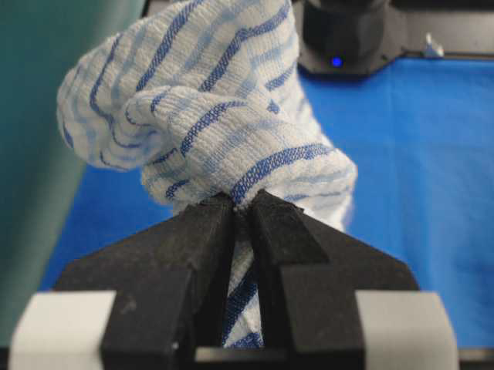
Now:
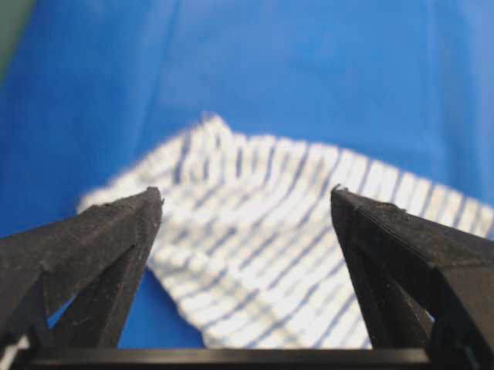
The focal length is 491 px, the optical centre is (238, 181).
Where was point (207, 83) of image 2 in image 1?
hidden
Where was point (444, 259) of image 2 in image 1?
on the gripper
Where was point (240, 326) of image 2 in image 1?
out of view
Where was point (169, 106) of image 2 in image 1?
hidden
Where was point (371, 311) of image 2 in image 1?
on the gripper
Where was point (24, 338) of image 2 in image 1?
on the gripper
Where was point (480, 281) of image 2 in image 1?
on the gripper
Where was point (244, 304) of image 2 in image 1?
out of view
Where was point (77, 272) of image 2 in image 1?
on the gripper
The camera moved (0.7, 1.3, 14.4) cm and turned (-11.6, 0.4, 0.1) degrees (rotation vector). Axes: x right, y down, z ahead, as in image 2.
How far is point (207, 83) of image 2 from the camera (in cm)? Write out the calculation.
Same point in image 1: hidden, so can't triangulate
Estimated depth ~ 50.0 cm
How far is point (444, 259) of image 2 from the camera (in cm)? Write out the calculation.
Same point in image 1: it moves with the camera, so can't triangulate
Estimated depth ~ 9.5 cm
